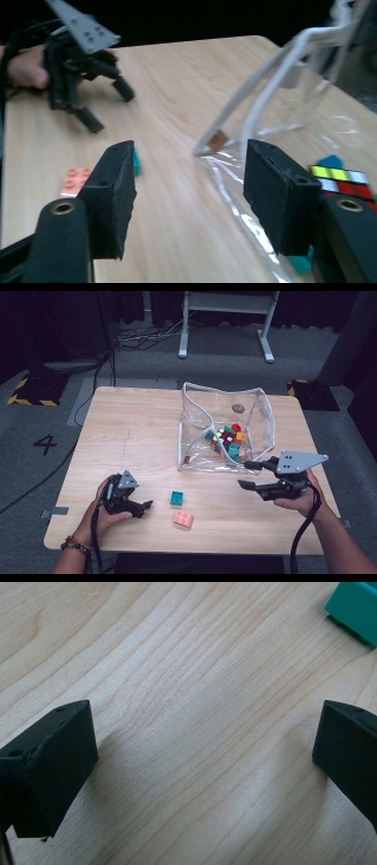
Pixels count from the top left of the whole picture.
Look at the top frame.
what is distance of the pink brick at pixel (77, 179) to the camera
Approx. 0.272 m
What's the straight distance from the pink brick at pixel (77, 179) over to the spot at pixel (272, 187)?
Approx. 0.243 m
How far from the camera would you say the spot at pixel (74, 129) is?
Approx. 0.354 m
Camera-to-spot at pixel (74, 218) range?
Approx. 0.060 m
Which is farther away in this picture, the spot at pixel (212, 12) or the spot at pixel (207, 117)?
The spot at pixel (212, 12)
